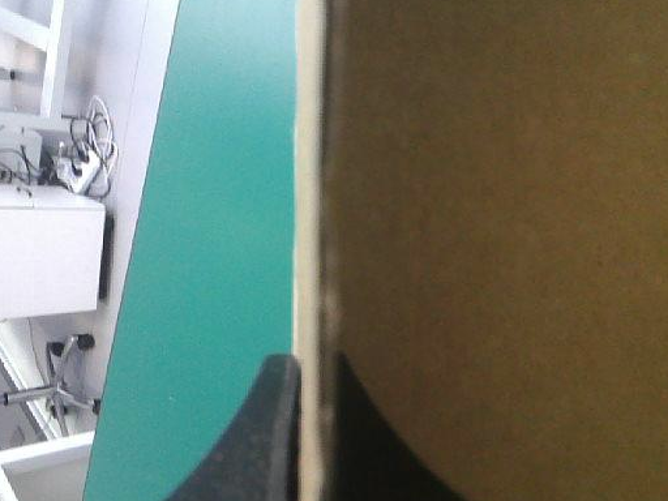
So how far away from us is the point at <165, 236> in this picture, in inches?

Approx. 20.3 inches.

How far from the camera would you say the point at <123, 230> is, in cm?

Approx. 261.2 centimeters.

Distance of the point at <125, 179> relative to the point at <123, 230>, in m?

Approx. 0.212 meters.

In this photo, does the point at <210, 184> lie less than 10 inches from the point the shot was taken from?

Nope.

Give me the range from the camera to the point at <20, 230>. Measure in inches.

Approx. 101.3 inches.

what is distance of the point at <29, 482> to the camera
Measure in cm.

Approx. 212.7 centimeters.

